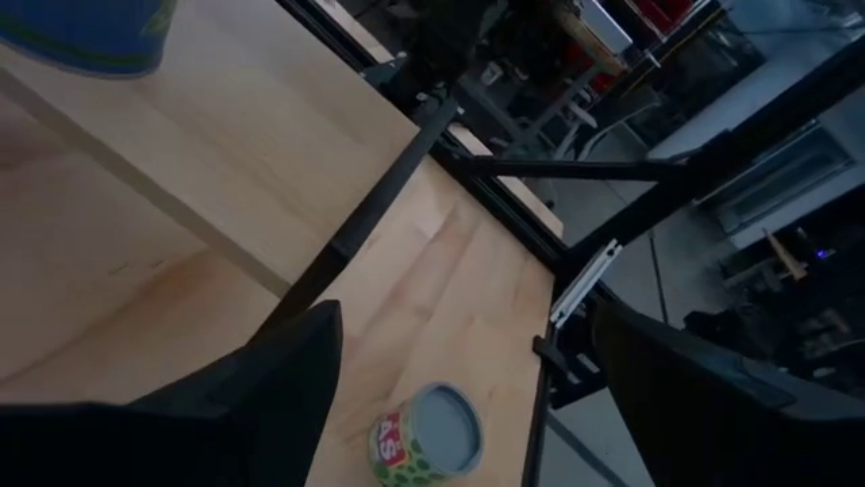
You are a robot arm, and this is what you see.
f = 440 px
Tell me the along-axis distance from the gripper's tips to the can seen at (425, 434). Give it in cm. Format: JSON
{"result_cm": 14.0}
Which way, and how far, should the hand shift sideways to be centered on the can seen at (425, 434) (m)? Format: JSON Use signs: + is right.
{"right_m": -0.018}
